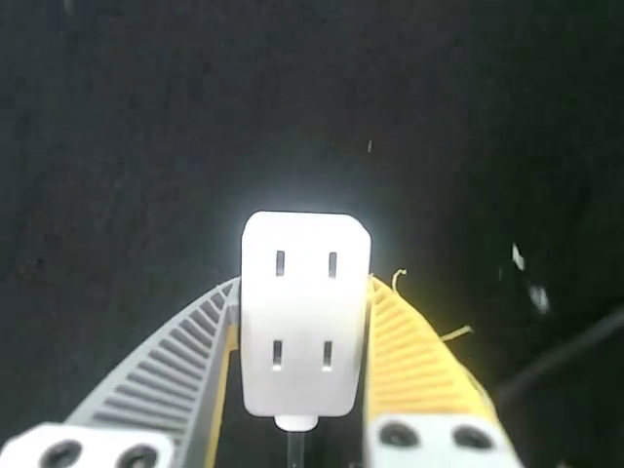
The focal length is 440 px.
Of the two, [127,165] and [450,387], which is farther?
[127,165]

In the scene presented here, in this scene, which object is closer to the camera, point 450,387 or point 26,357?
point 450,387

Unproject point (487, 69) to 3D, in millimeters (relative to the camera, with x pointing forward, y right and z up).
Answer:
(111, 47, 39)

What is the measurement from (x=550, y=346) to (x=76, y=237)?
0.140 m

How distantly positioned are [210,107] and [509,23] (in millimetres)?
77

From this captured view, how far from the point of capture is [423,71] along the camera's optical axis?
4.42 inches

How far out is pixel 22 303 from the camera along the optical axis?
0.132 m

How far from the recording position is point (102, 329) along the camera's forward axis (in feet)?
0.439

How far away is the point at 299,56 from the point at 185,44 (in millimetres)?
29

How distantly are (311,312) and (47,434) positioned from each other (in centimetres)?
6.3

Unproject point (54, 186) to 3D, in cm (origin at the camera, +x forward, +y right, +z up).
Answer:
(12.3, -6.8, 1.1)

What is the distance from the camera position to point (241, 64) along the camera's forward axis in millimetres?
114

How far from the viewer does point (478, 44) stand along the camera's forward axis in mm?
110

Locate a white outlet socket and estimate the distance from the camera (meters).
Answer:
(304, 313), 0.115 meters

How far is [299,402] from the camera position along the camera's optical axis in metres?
0.120

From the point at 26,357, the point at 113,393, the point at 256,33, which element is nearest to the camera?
the point at 113,393

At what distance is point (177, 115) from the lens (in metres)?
0.118

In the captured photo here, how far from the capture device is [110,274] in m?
0.129
